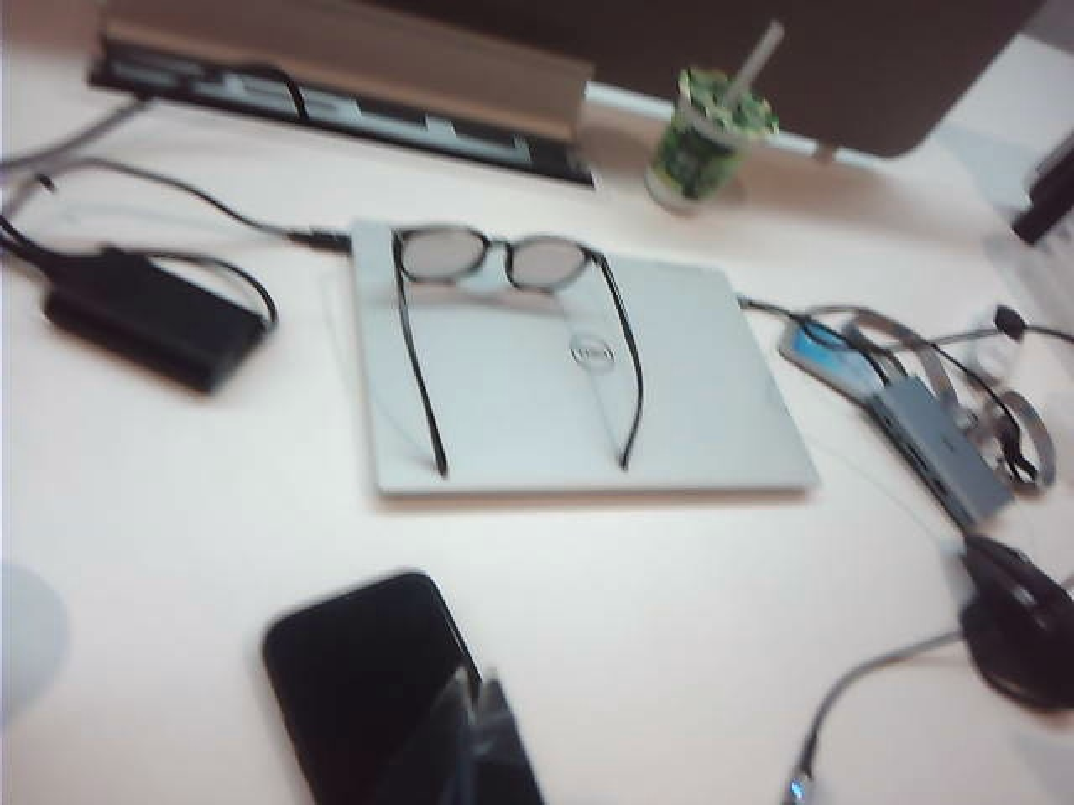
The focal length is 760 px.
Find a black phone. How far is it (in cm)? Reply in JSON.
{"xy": [378, 688], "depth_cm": 32.5}
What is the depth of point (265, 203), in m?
0.492
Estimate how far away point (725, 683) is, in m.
0.404
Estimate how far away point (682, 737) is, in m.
0.376
